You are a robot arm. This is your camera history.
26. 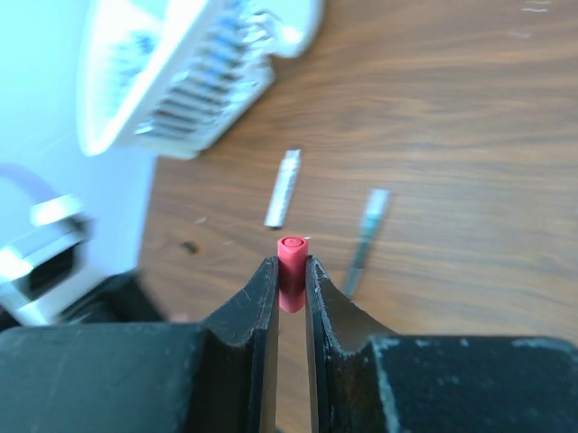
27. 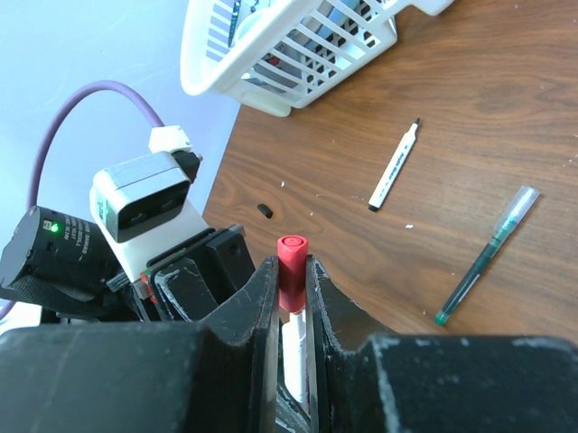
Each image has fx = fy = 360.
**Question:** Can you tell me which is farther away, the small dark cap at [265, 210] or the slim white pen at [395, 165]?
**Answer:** The small dark cap.

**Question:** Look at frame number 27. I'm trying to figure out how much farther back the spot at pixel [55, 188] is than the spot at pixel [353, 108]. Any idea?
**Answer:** 12.6 cm.

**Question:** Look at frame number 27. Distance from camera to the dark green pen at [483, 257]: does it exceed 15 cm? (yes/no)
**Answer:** Yes.

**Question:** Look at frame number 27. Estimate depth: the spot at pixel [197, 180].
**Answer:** 73.6 cm.

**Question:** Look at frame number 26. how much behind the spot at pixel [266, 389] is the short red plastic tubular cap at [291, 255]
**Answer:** 5.6 cm.

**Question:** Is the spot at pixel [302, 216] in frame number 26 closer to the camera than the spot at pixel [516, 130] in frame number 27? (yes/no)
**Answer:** No.

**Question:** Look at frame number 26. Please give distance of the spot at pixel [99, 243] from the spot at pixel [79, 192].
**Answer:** 10.9 cm.

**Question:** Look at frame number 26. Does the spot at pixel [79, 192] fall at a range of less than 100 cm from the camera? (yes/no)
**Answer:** Yes.

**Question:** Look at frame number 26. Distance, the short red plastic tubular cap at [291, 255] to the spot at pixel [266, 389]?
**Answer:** 6.2 cm.

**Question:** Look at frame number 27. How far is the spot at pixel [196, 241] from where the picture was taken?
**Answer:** 22.7 cm.

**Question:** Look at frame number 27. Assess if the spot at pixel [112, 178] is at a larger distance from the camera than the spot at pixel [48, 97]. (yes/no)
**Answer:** No.

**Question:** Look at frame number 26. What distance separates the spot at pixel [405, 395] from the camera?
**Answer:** 3.1 cm.

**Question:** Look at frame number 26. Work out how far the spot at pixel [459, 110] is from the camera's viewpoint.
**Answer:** 31.4 cm.

